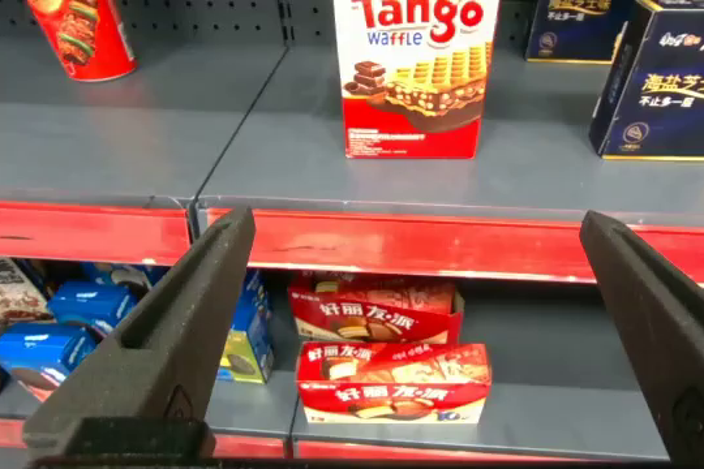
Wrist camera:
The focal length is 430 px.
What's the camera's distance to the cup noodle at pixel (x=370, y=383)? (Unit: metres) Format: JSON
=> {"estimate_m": 0.502}
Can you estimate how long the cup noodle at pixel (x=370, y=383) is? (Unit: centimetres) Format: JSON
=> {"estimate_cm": 22.7}
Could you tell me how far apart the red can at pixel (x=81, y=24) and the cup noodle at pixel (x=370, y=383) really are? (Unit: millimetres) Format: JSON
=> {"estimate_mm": 470}
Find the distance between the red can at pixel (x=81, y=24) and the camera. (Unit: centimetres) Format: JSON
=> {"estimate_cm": 39.1}
